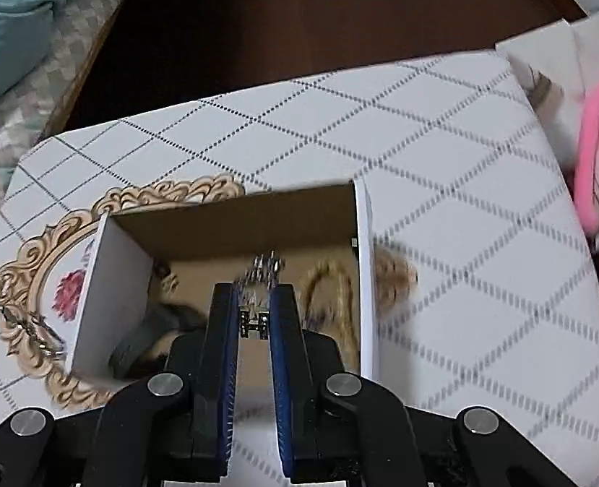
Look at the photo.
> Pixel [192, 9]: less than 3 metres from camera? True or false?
True.
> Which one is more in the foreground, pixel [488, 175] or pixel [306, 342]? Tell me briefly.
Of pixel [488, 175] and pixel [306, 342], the shallower in depth is pixel [306, 342].
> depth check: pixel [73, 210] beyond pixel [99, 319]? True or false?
True.
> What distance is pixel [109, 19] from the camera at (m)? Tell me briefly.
Along the camera's viewing axis, pixel [109, 19] is 0.744 metres out.
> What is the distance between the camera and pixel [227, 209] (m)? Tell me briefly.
Measured from the camera, pixel [227, 209] is 0.283 metres away.
